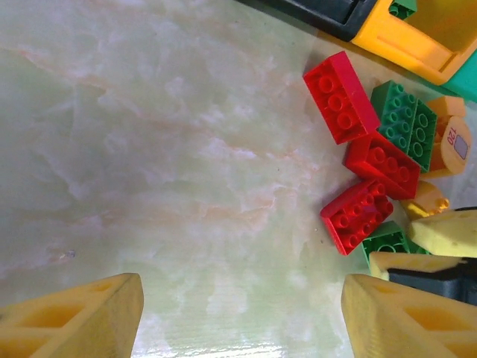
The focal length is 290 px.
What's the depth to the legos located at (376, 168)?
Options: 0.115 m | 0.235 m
0.235 m
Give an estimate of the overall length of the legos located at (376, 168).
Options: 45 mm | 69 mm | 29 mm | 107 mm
69 mm
